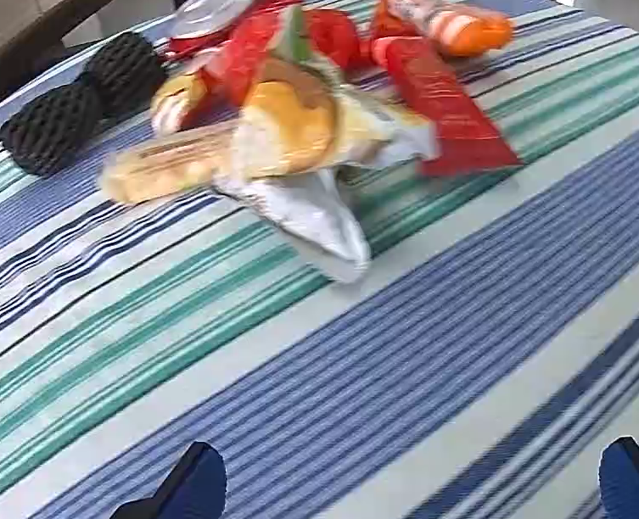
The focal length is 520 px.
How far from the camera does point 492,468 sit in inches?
5.13

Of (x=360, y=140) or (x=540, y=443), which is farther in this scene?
(x=360, y=140)

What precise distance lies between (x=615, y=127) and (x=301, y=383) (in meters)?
0.211

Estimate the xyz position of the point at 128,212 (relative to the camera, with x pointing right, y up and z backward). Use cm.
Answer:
(-9.3, 2.4, -24.0)

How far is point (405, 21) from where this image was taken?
307 mm

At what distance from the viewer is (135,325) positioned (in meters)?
0.191

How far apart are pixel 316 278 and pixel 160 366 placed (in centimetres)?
6.5

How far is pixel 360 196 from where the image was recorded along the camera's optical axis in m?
0.221

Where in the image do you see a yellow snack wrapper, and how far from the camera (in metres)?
(280, 136), 0.170 metres

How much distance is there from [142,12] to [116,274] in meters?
0.929

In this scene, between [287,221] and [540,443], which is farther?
[287,221]

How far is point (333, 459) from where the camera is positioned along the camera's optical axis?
5.56 inches

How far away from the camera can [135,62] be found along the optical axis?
29.8 centimetres

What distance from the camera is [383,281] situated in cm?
18.6

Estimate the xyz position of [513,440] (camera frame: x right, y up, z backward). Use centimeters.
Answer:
(5.5, -5.2, -13.5)

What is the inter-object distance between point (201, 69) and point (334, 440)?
0.680ft

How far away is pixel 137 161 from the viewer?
9.31 inches

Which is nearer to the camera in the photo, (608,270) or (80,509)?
(80,509)

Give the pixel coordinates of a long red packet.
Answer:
[450, 103]

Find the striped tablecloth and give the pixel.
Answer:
(416,340)

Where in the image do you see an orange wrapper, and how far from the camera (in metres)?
(450,22), 0.271 metres
